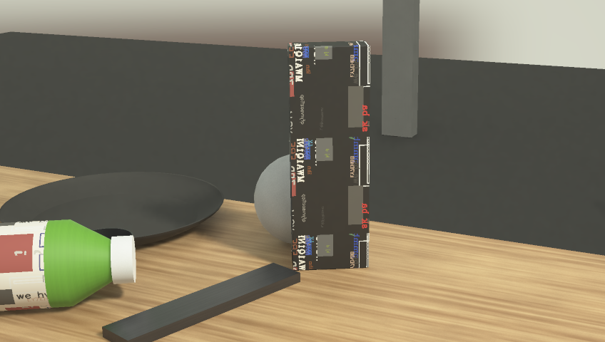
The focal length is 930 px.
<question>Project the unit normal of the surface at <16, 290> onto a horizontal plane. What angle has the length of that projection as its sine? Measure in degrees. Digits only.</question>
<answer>79</answer>
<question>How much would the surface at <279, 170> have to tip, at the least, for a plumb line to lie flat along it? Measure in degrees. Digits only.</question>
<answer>53</answer>
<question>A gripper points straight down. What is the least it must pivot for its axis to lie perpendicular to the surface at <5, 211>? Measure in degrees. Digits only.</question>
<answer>44</answer>
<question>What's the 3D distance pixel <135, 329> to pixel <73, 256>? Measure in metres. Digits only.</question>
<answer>0.06</answer>
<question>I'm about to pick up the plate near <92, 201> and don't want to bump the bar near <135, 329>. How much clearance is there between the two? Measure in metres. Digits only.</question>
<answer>0.08</answer>
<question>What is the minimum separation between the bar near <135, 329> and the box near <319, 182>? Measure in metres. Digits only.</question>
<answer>0.01</answer>
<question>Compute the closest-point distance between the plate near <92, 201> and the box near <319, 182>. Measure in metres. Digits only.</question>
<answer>0.08</answer>
